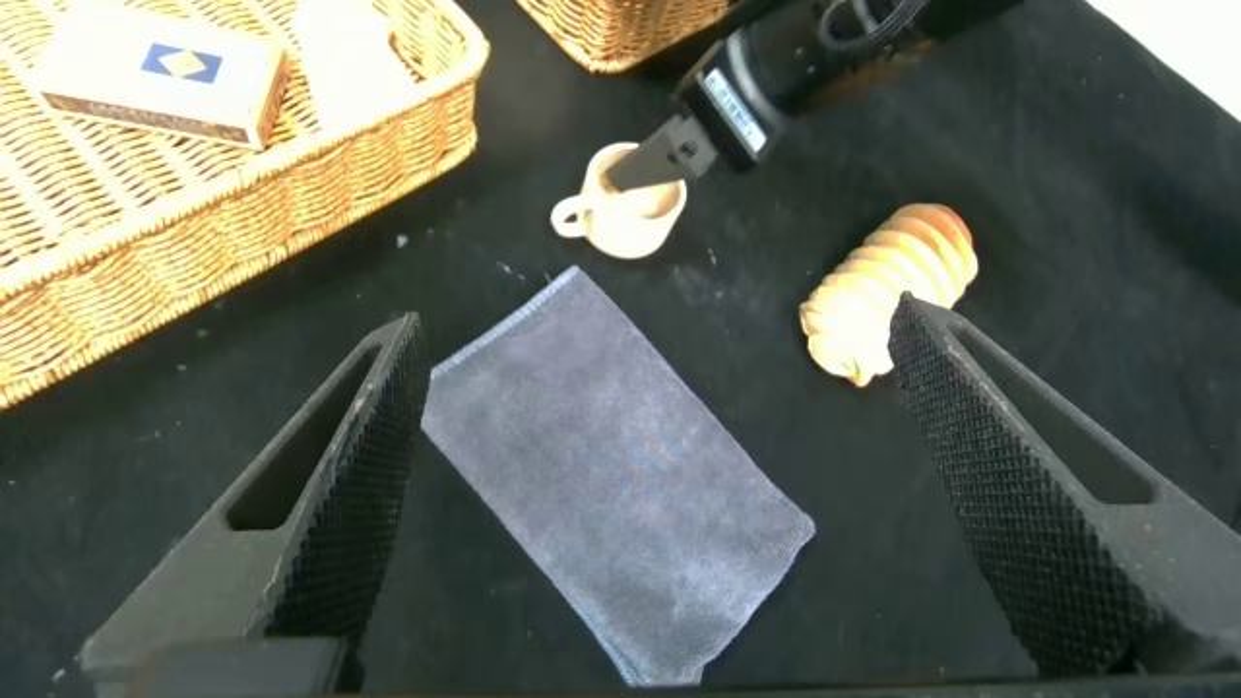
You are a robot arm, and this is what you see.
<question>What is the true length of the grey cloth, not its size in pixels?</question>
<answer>17.9 cm</answer>
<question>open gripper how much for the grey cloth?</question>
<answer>11.2 cm</answer>
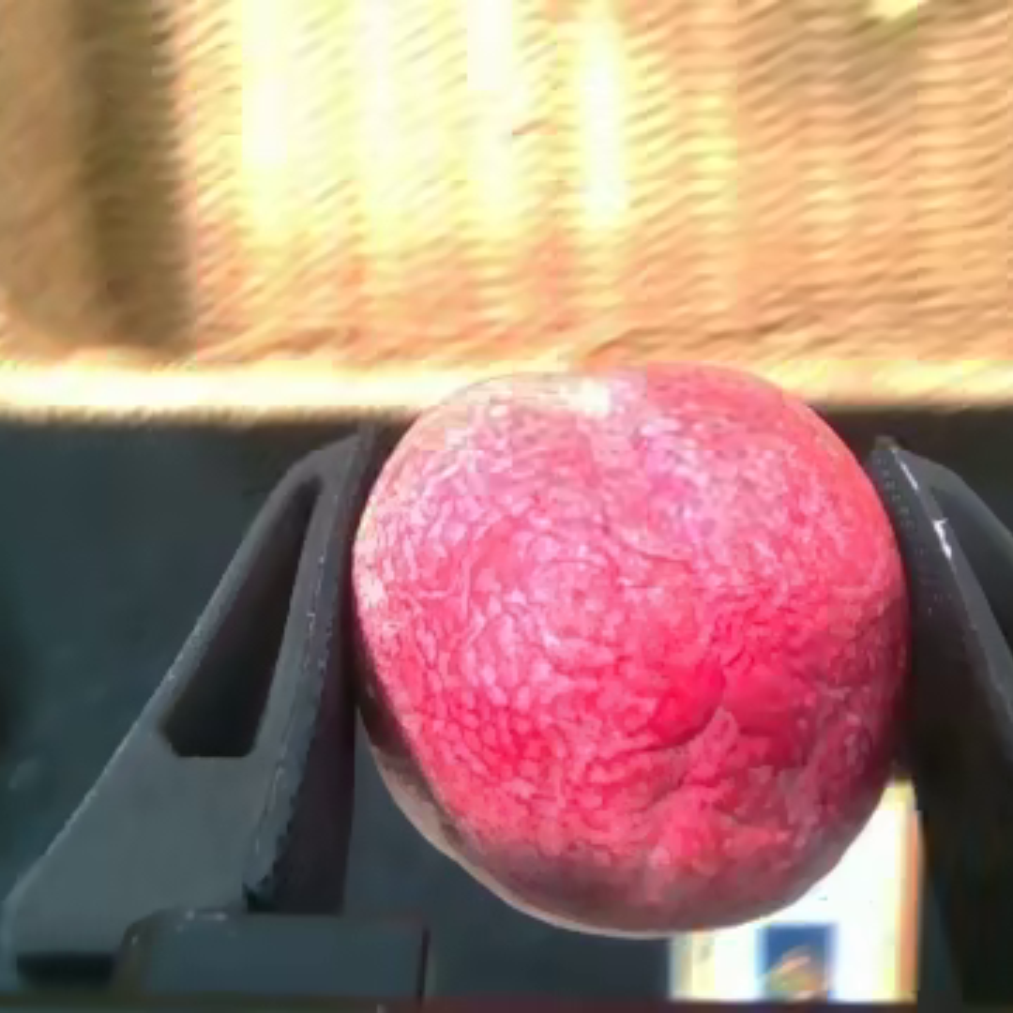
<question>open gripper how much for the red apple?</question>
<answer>5.9 cm</answer>
